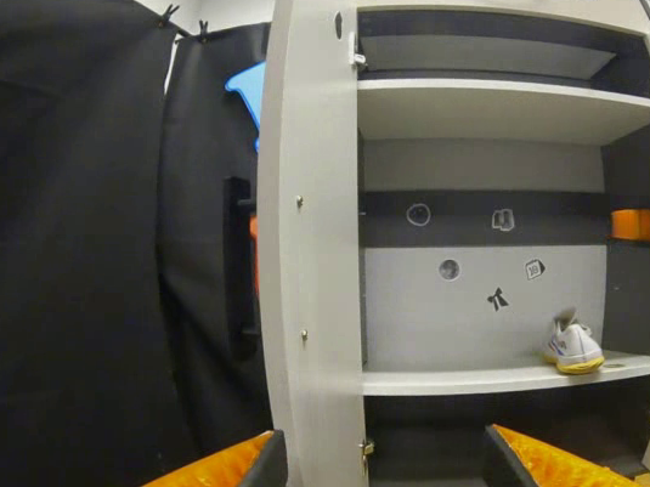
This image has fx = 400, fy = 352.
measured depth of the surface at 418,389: 44.1 cm
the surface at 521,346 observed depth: 67.3 cm
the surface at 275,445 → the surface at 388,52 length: 69.5 cm
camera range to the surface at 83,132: 71.0 cm
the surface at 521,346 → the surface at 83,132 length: 106.6 cm
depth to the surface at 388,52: 61.9 cm
